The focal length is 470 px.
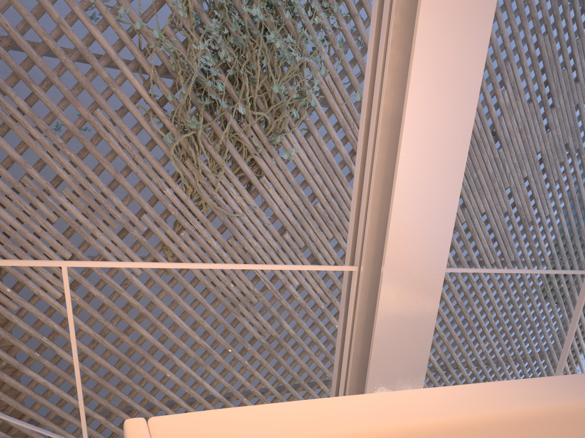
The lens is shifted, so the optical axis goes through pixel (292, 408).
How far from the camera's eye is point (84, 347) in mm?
2194

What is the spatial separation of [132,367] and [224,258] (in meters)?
0.71

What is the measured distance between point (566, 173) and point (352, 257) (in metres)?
3.15

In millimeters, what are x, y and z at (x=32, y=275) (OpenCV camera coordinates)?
(-1097, -558, 1986)

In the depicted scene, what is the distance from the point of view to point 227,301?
244cm

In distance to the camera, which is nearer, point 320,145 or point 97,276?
point 320,145

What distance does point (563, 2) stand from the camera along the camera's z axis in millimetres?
2722

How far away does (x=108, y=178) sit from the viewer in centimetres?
323

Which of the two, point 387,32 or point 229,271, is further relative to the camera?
point 229,271

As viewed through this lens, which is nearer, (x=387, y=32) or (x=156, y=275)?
(x=387, y=32)

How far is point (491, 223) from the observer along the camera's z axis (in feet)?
10.2

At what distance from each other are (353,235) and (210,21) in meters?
1.61

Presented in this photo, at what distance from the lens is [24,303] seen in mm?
2009

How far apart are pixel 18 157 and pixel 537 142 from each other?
9.81ft

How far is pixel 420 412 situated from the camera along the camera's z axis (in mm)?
642

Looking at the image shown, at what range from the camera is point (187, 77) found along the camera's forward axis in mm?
2027

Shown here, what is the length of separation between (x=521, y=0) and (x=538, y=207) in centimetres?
118

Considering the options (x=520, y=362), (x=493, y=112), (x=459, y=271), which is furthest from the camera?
(x=520, y=362)

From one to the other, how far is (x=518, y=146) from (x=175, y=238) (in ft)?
7.49

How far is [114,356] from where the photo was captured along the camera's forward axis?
3712 millimetres

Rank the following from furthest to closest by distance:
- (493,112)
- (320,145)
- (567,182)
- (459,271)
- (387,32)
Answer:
(567,182), (493,112), (320,145), (459,271), (387,32)

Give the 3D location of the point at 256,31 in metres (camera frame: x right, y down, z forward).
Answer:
(-0.15, -1.60, 2.00)

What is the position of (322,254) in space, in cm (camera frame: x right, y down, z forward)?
(17, -85, 261)
